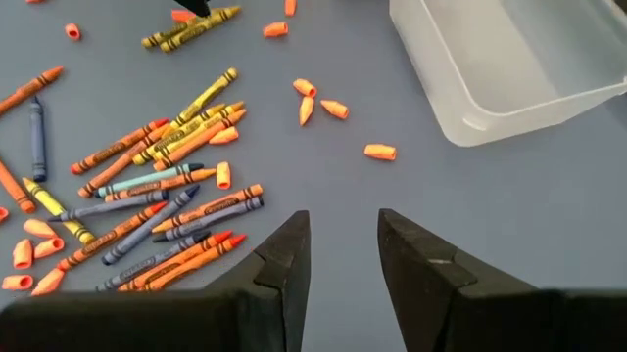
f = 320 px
pixel 130,69 depth (from camera)	31.2 cm
less depth (pixel 278,286 vs pixel 580,24)	pixel 278,286
pixel 51,325 to pixel 130,69 dist	33.7 cm
